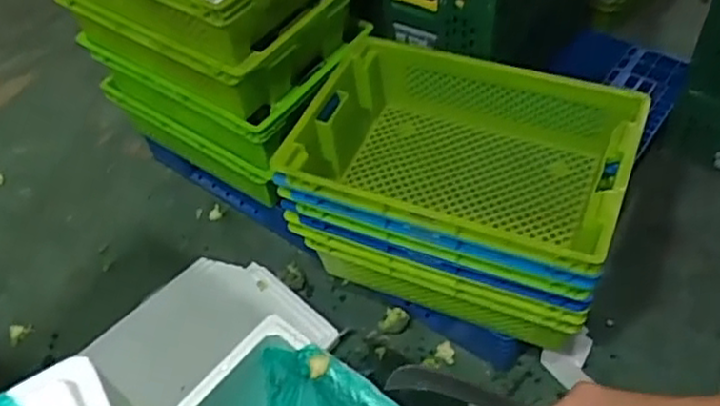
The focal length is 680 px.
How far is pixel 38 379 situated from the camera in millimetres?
407

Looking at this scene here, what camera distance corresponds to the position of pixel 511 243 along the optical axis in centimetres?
104.4

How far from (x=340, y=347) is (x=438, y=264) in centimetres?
38.8

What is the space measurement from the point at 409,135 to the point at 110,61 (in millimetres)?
665

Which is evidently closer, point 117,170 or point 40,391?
point 40,391

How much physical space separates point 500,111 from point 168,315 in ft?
2.733

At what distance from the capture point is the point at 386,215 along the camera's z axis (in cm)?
113.6

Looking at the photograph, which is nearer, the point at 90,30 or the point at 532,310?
the point at 532,310

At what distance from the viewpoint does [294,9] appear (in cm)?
128.9

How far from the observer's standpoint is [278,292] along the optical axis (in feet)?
5.037

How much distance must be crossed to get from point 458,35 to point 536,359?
2.221ft

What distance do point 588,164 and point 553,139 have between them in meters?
0.081

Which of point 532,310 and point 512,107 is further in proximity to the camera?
point 512,107

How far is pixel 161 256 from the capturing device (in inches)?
67.06

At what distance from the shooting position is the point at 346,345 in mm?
1471

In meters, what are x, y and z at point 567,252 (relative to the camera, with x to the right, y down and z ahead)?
(0.313, 0.074, 1.030)

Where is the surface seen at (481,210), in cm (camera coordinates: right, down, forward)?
(22.9, 1.3, 128.8)

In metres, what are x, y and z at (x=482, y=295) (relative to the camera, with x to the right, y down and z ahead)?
(0.216, 0.164, 1.202)

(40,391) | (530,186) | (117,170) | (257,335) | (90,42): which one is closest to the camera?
(40,391)

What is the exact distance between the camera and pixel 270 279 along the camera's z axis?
1.550 meters

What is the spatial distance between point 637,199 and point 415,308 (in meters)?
0.628

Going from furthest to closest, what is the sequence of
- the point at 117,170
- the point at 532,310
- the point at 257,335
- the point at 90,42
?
1. the point at 117,170
2. the point at 90,42
3. the point at 532,310
4. the point at 257,335

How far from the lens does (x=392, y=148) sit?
1.393 meters
